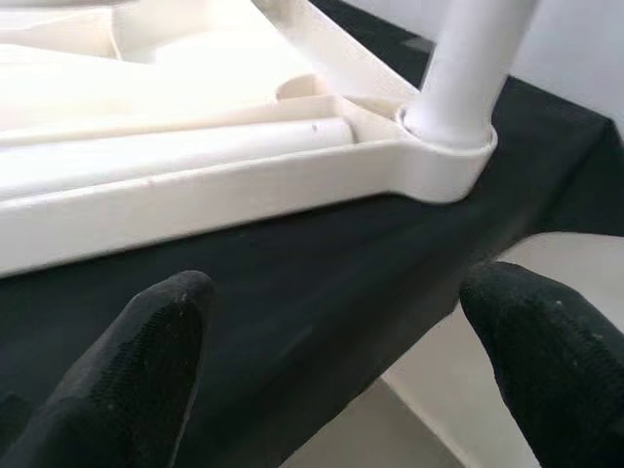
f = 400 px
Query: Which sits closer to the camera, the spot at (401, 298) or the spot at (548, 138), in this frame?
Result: The spot at (401, 298)
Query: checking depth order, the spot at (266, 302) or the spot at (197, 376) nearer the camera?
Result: The spot at (197, 376)
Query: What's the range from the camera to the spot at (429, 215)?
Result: Approximately 10.2 inches
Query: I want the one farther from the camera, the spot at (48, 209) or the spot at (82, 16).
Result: The spot at (82, 16)
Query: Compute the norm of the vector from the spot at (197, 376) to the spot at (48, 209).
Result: Approximately 5.2 inches
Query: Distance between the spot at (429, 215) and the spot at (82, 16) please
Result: Approximately 12.3 inches
